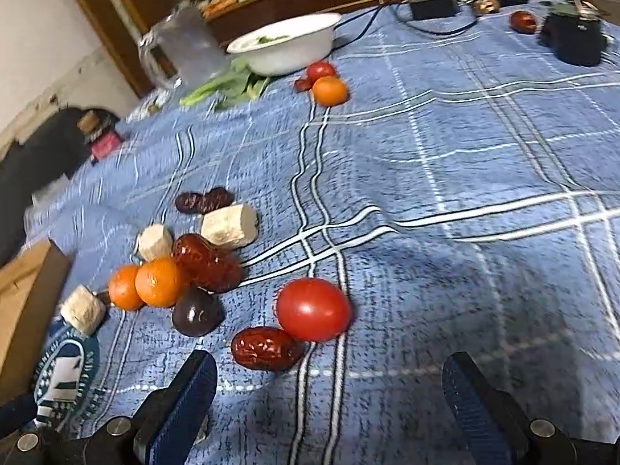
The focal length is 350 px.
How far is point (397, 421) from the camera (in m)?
0.124
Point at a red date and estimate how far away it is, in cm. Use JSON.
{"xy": [267, 349], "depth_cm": 14.8}
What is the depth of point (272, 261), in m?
0.203
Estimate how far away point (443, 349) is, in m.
0.135
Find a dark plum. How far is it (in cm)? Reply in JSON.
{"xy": [197, 313], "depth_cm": 17.8}
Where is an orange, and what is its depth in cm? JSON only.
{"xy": [329, 90], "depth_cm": 29.4}
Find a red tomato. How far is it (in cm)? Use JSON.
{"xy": [313, 309], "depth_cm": 14.7}
